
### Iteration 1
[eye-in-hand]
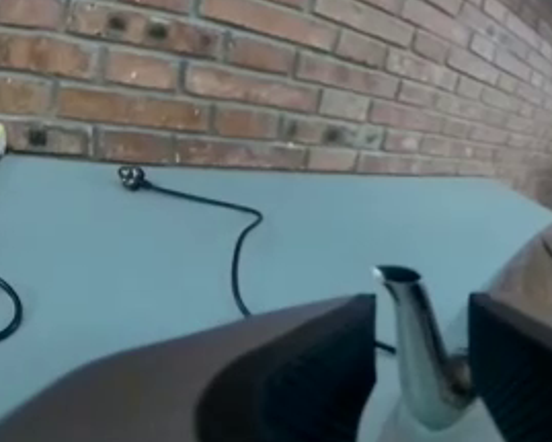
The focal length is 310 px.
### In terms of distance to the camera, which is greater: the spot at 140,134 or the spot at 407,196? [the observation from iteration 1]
the spot at 407,196


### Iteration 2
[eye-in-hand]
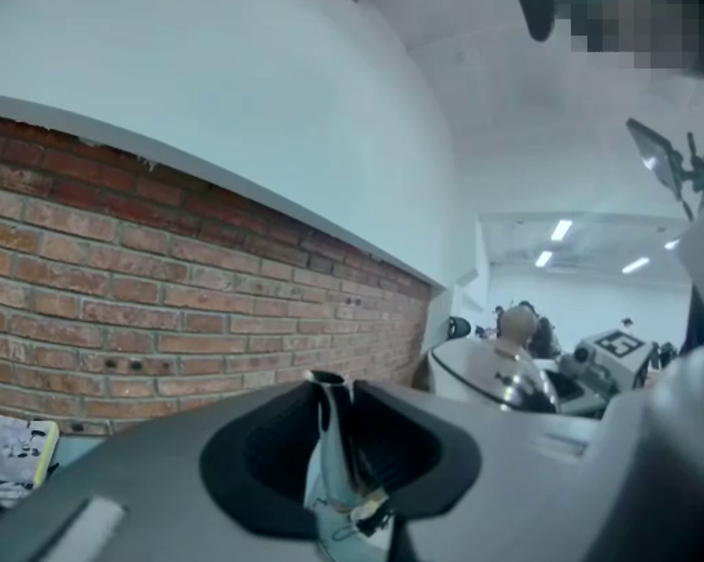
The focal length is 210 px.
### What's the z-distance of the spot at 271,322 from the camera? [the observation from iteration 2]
about 57.4cm

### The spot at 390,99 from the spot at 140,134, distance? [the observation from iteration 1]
about 46.3cm

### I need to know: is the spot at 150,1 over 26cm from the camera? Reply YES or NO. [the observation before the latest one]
YES

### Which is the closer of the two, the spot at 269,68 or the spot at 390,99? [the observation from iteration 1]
the spot at 269,68

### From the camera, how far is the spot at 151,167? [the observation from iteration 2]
about 29.1cm

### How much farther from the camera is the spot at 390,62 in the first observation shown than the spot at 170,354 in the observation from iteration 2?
17.6cm

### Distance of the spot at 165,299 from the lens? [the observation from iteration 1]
about 30.9cm

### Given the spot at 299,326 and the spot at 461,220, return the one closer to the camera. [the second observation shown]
the spot at 299,326

